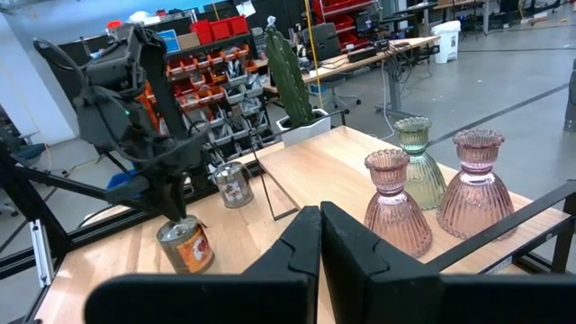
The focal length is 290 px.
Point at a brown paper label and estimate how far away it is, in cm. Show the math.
Pixel: (194, 250)
Endpoints: (183, 258), (208, 244)
Apparent size = sqrt((208 - 183)**2 + (258 - 244)**2) = 29 px
Physical size ~ 4.9 cm
Distance = focal length * physical size / apparent size = 290 * 4.9 / 29 = 49.0 cm
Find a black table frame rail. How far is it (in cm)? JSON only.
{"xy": [16, 175], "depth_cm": 61.9}
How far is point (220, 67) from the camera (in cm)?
229.7
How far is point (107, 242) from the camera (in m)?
0.714
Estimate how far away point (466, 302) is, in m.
0.036
